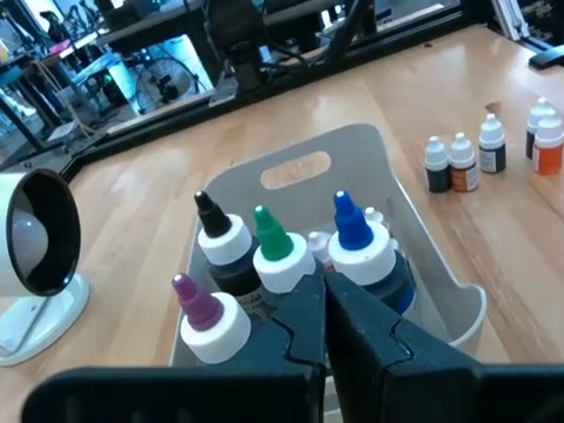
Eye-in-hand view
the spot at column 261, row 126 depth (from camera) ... 56.6 centimeters
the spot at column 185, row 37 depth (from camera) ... 105.3 centimeters
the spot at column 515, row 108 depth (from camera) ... 37.2 centimeters
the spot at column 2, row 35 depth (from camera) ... 350.6 centimeters
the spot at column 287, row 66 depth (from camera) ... 65.5 centimeters
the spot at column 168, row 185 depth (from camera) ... 52.3 centimeters
